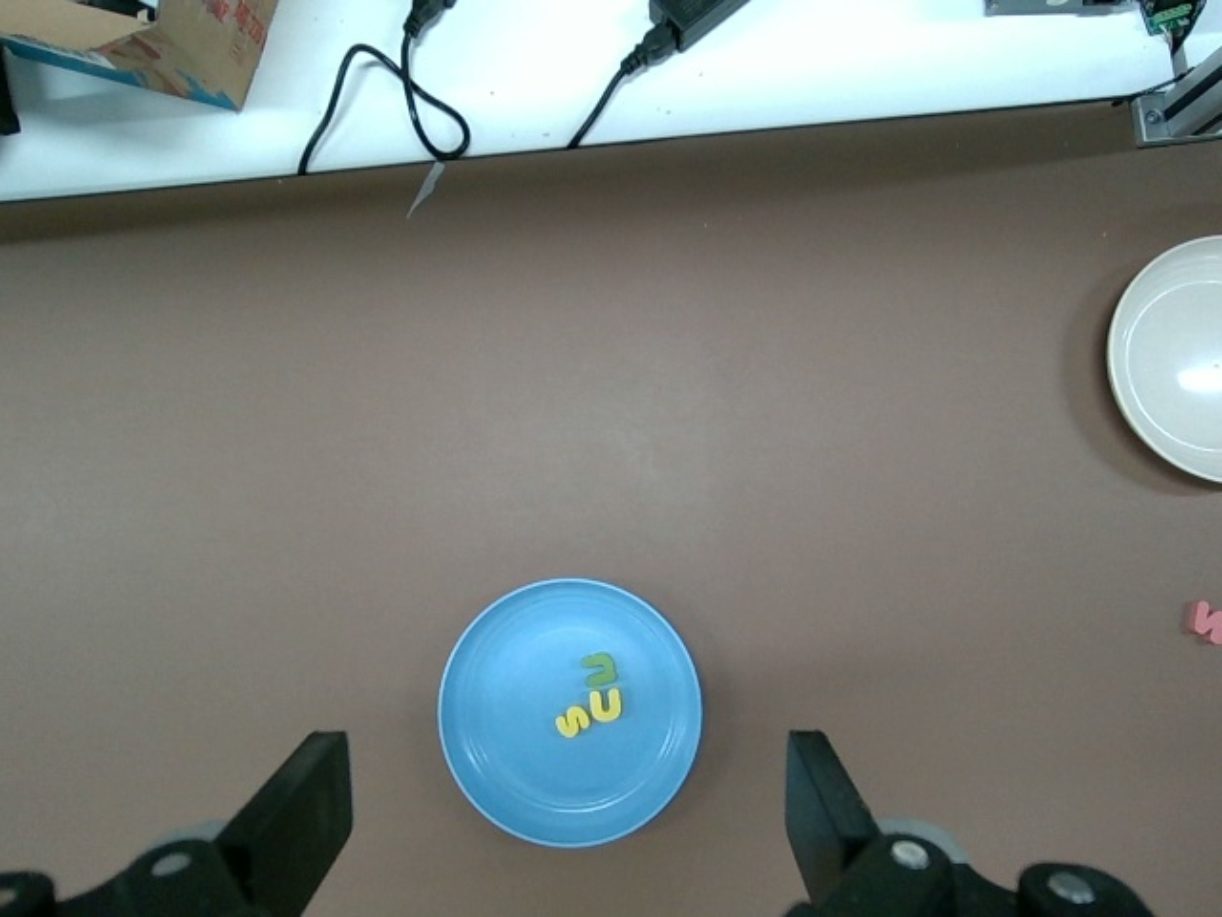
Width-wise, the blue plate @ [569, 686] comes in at 19.8 centimeters.
